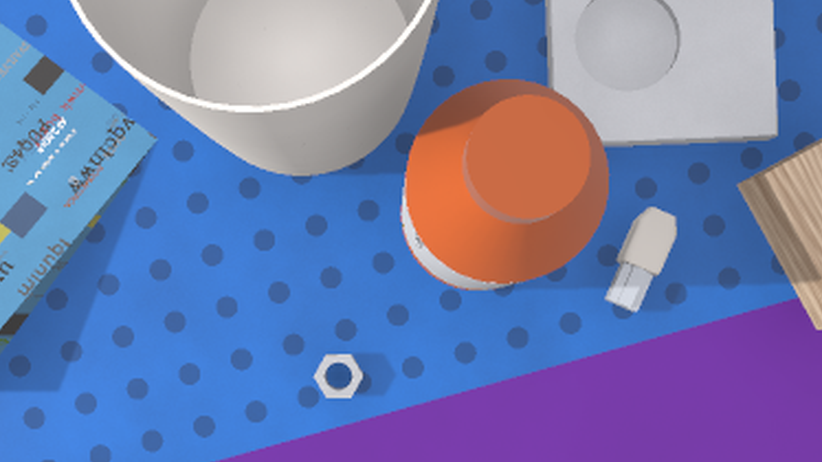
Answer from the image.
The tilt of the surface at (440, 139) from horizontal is 60 deg.
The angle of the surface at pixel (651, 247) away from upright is 89 deg.
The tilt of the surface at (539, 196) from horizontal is 0 deg.
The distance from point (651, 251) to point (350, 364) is 12 cm.
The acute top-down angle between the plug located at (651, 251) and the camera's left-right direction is 66 deg.
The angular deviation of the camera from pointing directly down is 5 deg.
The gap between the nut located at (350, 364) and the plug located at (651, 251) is 9 cm.
